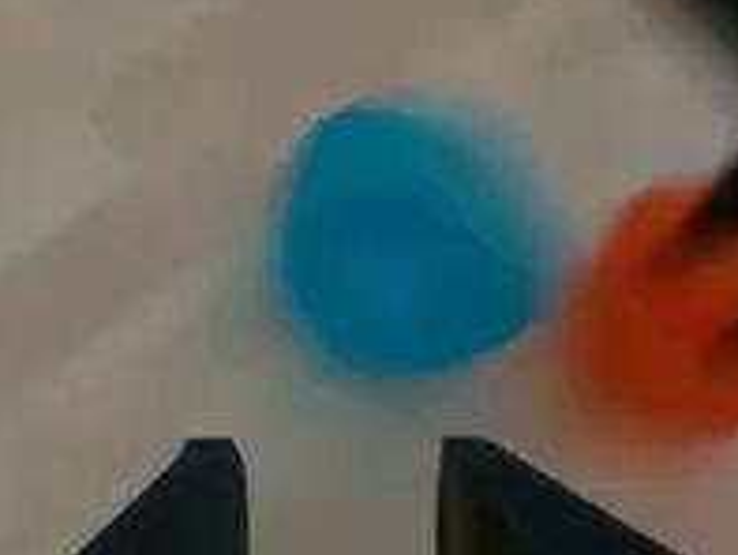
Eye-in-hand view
**Question:** Which is closer to the camera if you compare the point at x=331, y=538 and the point at x=185, y=489?
**Answer:** point at x=185, y=489

**Question:** Find the depth of the point at x=245, y=24. Measure in cm.
**Answer:** 56.6

**Question:** Please compare the point at x=106, y=178 and the point at x=159, y=511 and say which is nearer to the camera.
**Answer:** point at x=159, y=511

**Question:** If I'm looking through this camera, how far away is the point at x=200, y=433, in cm?
**Answer:** 45.8

**Question:** At what distance from the camera does the point at x=144, y=245 appear, in cm?
**Answer:** 48.7

